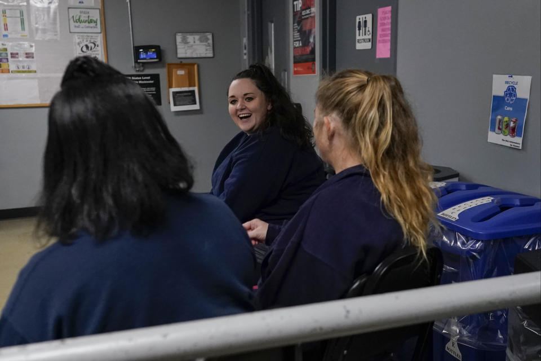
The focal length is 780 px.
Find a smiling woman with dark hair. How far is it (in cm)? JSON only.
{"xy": [266, 152], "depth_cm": 332.1}
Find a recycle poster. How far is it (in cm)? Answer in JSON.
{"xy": [509, 109], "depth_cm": 294.7}
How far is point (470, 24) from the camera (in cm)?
314.5
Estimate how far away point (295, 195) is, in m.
3.379
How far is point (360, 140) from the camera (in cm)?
243.1
